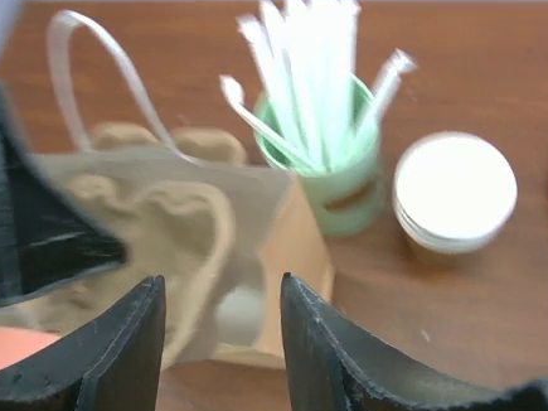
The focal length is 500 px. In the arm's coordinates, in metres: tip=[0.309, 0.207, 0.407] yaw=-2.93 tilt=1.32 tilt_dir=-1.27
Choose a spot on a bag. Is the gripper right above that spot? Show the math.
Bag: pixel (281, 246)
Going straight down, the gripper lands at: (347, 401)
Offset right in the picture ~ -0.005 m
Offset up in the picture ~ 0.060 m
Picture right, in the arm's axes = (cos(yaw), sin(yaw)) = (cos(-2.93), sin(-2.93)) = (-0.978, -0.210)
Picture up, in the arm's axes = (-sin(yaw), cos(yaw)) = (0.210, -0.978)
Move = offset right * picture right + offset up * picture up = -0.005 * (-0.978, -0.210) + 0.060 * (0.210, -0.978) = (0.017, -0.058) m
New position = tip + move = (0.309, 0.207) + (0.017, -0.058) = (0.326, 0.149) m
Distance to move = sqrt(0.017**2 + (-0.058)**2) = 0.060 m
Lined up (within 0.02 m)? 0.060 >= 0.02, so no
